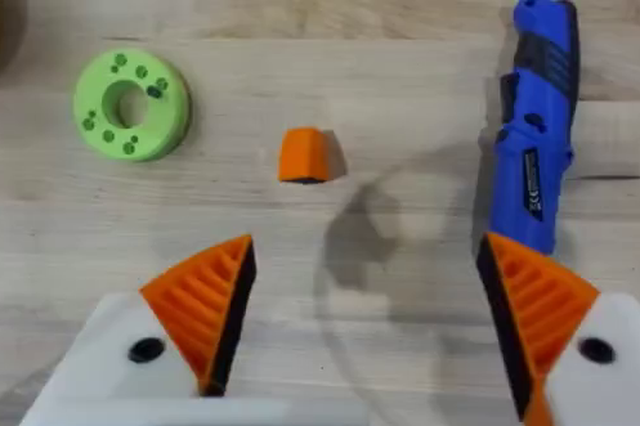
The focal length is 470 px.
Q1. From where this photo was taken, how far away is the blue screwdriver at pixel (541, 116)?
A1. 32.6 cm

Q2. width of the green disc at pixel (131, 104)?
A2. 9.2 cm

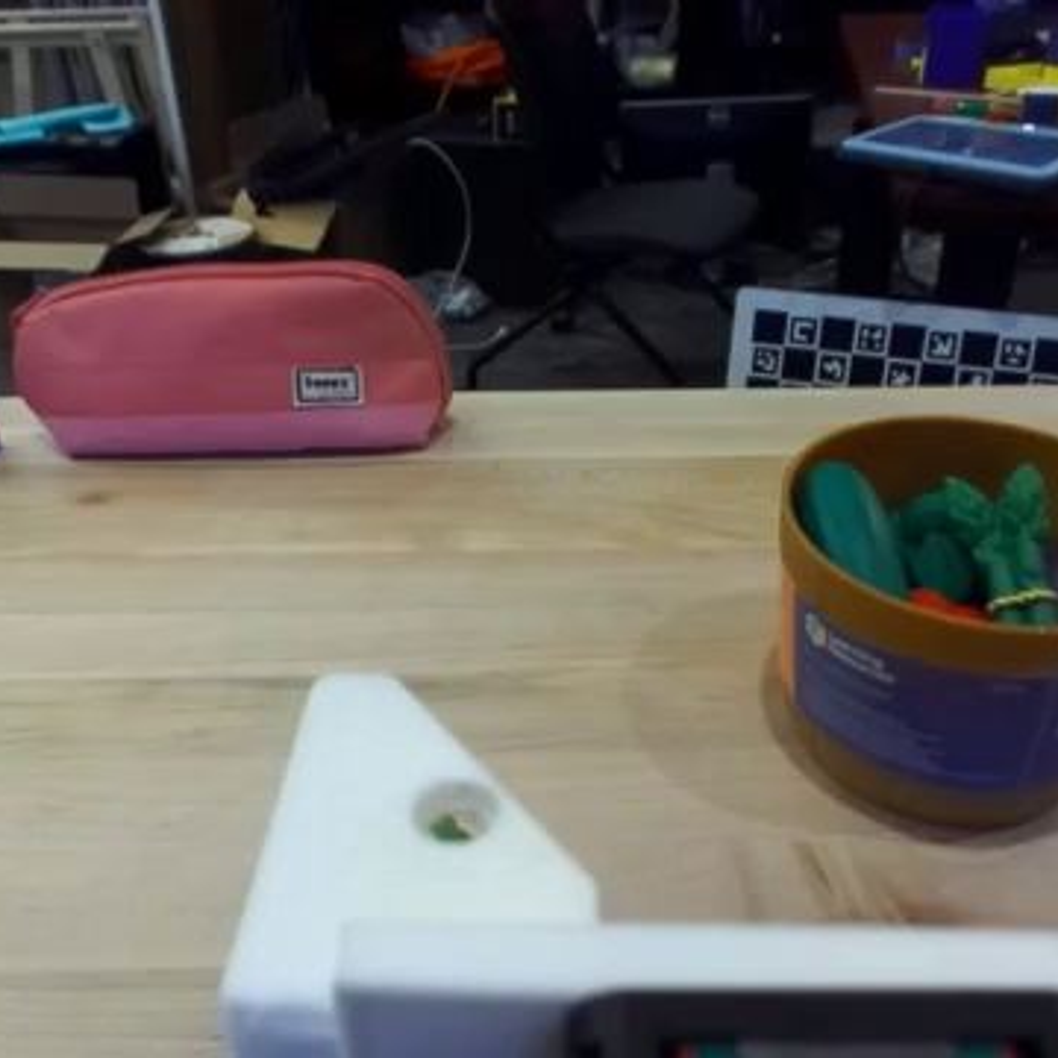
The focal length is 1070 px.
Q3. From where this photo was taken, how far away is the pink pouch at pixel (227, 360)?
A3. 57.2 cm

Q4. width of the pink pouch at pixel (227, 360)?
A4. 10.3 cm

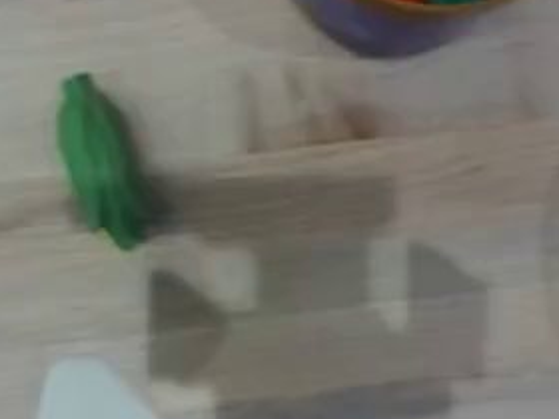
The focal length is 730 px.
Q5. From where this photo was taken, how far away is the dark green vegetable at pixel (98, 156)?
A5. 38.6 cm

